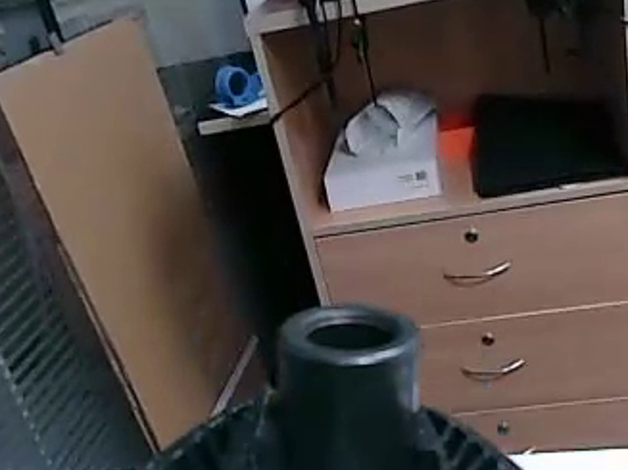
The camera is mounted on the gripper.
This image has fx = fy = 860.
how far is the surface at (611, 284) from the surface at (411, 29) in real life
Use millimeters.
about 646 millimeters
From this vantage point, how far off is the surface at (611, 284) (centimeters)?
about 155.1 centimeters
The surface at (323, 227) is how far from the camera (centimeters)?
about 157.9 centimeters
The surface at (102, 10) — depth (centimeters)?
about 169.0 centimeters
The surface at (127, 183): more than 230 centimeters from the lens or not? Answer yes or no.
no
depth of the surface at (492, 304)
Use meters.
about 1.605 meters
